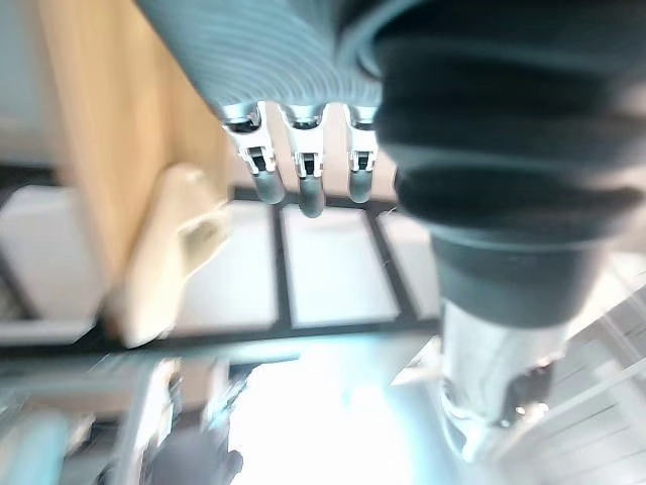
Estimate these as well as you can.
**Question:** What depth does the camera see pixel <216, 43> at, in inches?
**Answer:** approximately 2.5 in

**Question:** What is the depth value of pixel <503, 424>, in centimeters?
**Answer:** approximately 7.4 cm

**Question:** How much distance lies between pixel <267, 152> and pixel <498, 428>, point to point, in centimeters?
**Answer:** approximately 13.2 cm

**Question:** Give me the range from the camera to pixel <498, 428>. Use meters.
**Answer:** approximately 0.073 m

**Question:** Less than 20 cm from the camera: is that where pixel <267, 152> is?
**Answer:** yes

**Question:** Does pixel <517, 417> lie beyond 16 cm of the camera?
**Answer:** no

